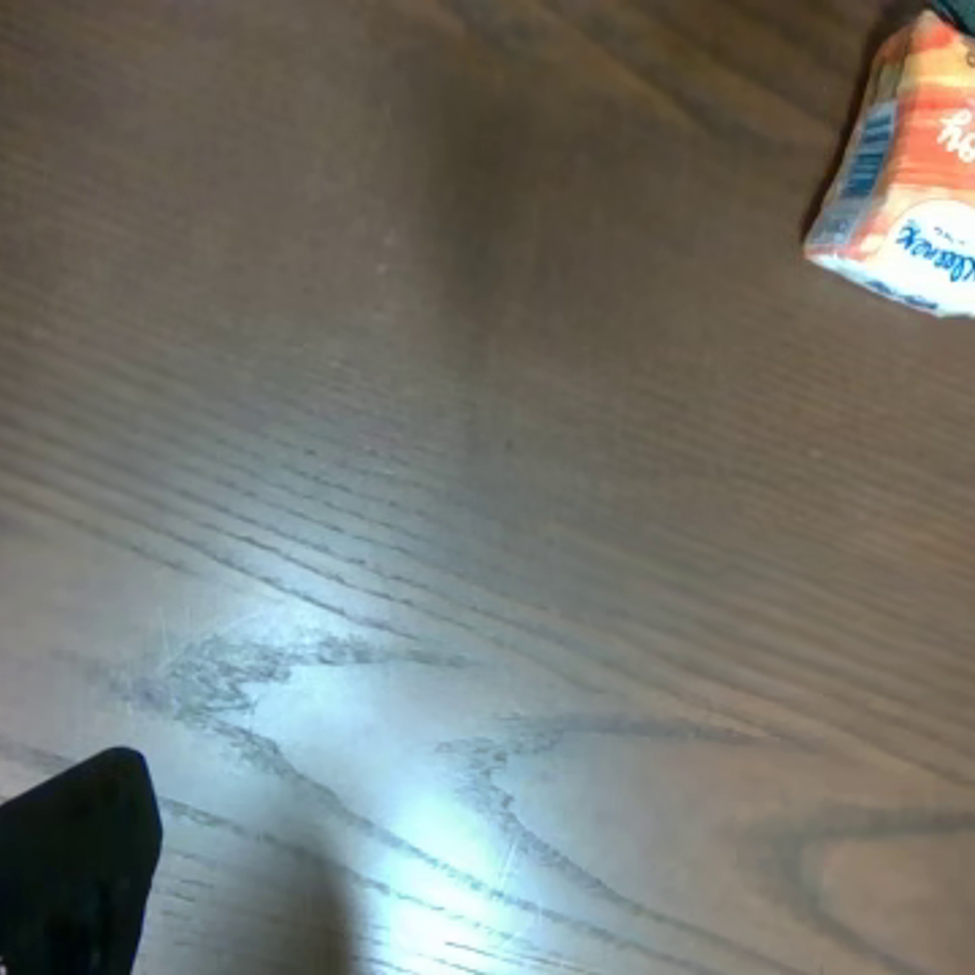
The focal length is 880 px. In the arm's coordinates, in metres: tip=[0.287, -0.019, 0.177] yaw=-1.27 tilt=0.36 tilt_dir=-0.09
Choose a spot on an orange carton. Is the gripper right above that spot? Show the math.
Orange carton: pixel (916, 228)
Going straight down, the gripper lands at: (479, 526)
Gap right in the picture ~ 0.123 m
Gap up in the picture ~ 0.091 m
Picture right, in the arm's axes = (cos(yaw), sin(yaw)) = (cos(-1.27), sin(-1.27)) = (0.296, -0.955)
Picture up, in the arm's axes = (-sin(yaw), cos(yaw)) = (0.955, 0.296)
Move = gap right * picture right + gap up * picture up = 0.123 * (0.296, -0.955) + 0.091 * (0.955, 0.296) = (0.123, -0.091) m
New position = tip + move = (0.287, -0.019) + (0.123, -0.091) = (0.410, -0.110) m
Length of the move = sqrt(0.123**2 + (-0.091)**2) = 0.153 m
Lined up (within 0.02 m)? 0.153 >= 0.02, so no
